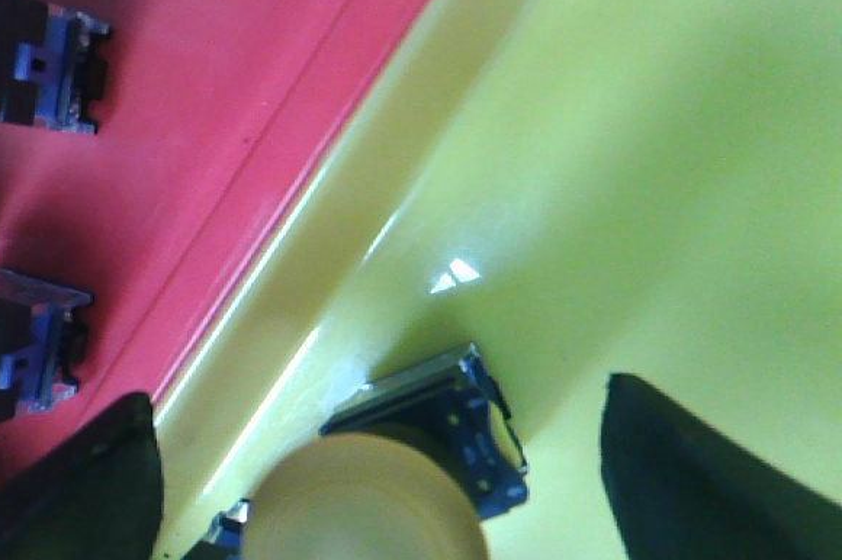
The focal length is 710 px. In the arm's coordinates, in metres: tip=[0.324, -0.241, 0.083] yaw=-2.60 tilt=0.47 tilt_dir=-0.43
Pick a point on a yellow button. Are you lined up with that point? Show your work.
Yellow button: pixel (370, 530)
Spot straight below the gripper: (386, 439)
Error right in the image ~ 0.004 m
Error up in the image ~ -0.007 m
Image right, in the arm's axes = (cos(yaw), sin(yaw)) = (cos(-2.60), sin(-2.60)) = (-0.857, -0.516)
Image up, in the arm's axes = (-sin(yaw), cos(yaw)) = (0.516, -0.857)
Move = error right * image right + error up * image up = 0.004 * (-0.857, -0.516) + (-0.007) * (0.516, -0.857) = (-0.007, 0.004) m
Goal = tip + move = (0.324, -0.241) + (-0.007, 0.004) = (0.317, -0.237) m
Length of the move = sqrt((-0.007)**2 + 0.004**2) = 0.008 m
Lined up (within 0.02 m)? 0.008 < 0.02, so yes
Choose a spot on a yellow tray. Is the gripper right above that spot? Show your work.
Yellow tray: pixel (639, 160)
Spot straight below the gripper: (386, 439)
Error right in the image ~ 0.045 m
Error up in the image ~ 0.050 m
Image right, in the arm's axes = (cos(yaw), sin(yaw)) = (cos(-2.60), sin(-2.60)) = (-0.857, -0.516)
Image up, in the arm's axes = (-sin(yaw), cos(yaw)) = (0.516, -0.857)
Move = error right * image right + error up * image up = 0.045 * (-0.857, -0.516) + 0.050 * (0.516, -0.857) = (-0.013, -0.066) m
Goal = tip + move = (0.324, -0.241) + (-0.013, -0.066) = (0.311, -0.307) m
Length of the move = sqrt((-0.013)**2 + (-0.066)**2) = 0.067 m
Lined up (within 0.02 m)? 0.067 >= 0.02, so no
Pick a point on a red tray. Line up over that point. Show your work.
Red tray: pixel (219, 44)
Spot straight below the gripper: (386, 439)
Error right in the image ~ -0.054 m
Error up in the image ~ 0.085 m
Image right, in the arm's axes = (cos(yaw), sin(yaw)) = (cos(-2.60), sin(-2.60)) = (-0.857, -0.516)
Image up, in the arm's axes = (-sin(yaw), cos(yaw)) = (0.516, -0.857)
Move = error right * image right + error up * image up = -0.054 * (-0.857, -0.516) + 0.085 * (0.516, -0.857) = (0.090, -0.045) m
Goal = tip + move = (0.324, -0.241) + (0.090, -0.045) = (0.414, -0.286) m
Length of the move = sqrt(0.090**2 + (-0.045)**2) = 0.101 m
Lined up before the move (within 0.02 m)? 0.101 >= 0.02, so no
